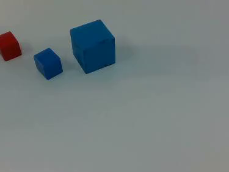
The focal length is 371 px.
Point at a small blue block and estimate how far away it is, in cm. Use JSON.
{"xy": [47, 62], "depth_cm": 52.7}
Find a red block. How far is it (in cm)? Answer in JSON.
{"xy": [7, 46], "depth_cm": 55.8}
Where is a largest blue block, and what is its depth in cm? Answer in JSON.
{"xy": [93, 46], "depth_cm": 51.3}
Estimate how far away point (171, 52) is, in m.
0.565
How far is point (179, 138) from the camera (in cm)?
46.2
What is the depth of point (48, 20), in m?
0.634
